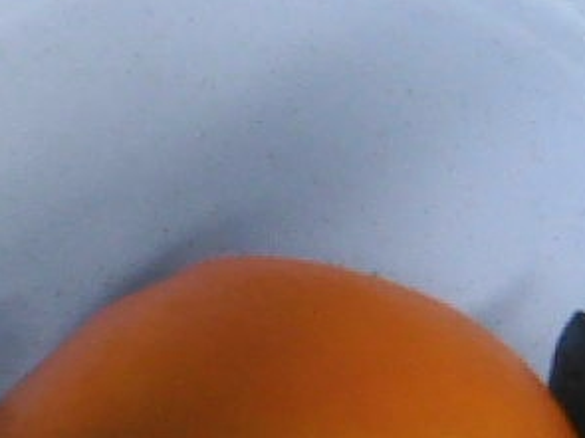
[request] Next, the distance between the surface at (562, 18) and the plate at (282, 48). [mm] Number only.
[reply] 49
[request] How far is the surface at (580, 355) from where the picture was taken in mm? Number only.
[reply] 112
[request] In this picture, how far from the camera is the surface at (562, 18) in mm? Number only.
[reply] 172
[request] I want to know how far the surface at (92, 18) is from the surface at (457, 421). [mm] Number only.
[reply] 105
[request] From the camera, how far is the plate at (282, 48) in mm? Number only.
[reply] 170
